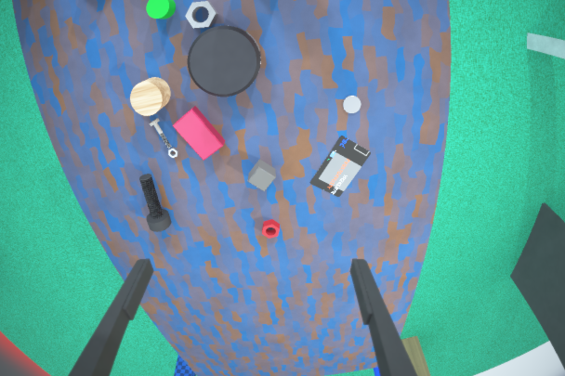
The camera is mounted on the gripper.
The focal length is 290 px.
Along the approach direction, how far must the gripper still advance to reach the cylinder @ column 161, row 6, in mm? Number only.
275

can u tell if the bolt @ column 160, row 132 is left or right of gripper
left

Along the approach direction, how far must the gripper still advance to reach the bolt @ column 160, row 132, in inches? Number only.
11.7

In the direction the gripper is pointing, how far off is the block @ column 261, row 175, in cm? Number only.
28.2

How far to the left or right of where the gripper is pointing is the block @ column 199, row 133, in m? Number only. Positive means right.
-0.089

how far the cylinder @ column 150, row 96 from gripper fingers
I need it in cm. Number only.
30.7

